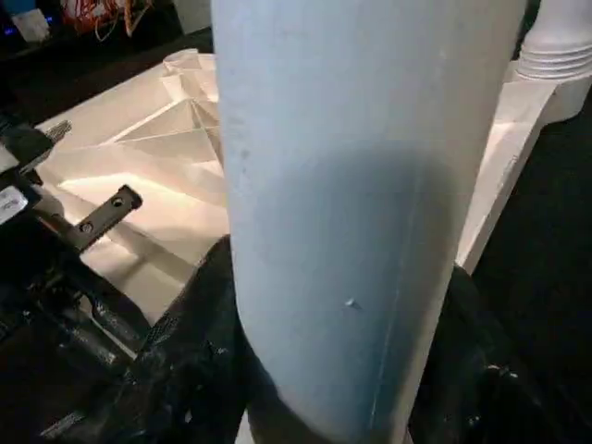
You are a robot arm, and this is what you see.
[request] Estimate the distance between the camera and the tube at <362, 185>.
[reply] ~1.9 inches
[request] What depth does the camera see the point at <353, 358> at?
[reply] ~2.5 inches
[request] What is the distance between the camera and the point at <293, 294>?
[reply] ~2.3 inches
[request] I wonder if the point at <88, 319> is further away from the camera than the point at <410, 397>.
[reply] yes
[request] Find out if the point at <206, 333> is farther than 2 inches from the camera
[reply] yes
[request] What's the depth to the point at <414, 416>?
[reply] ~3.1 inches
